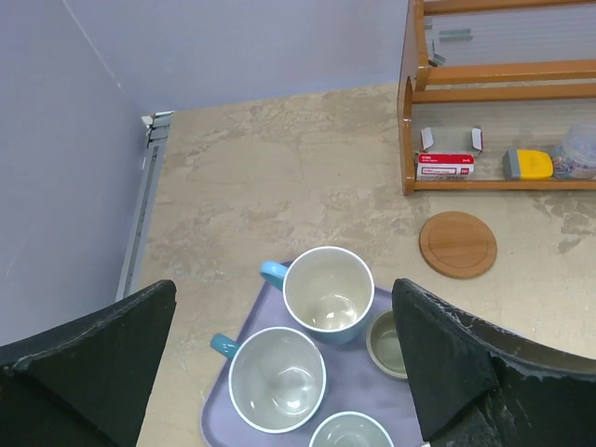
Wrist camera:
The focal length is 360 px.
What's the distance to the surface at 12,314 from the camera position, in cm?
36.2 cm

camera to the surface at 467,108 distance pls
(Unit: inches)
21.5 in

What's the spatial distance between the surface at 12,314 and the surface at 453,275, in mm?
473 mm

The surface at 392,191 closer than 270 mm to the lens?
No

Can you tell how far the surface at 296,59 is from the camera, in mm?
578 mm

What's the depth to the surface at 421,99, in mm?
547 mm

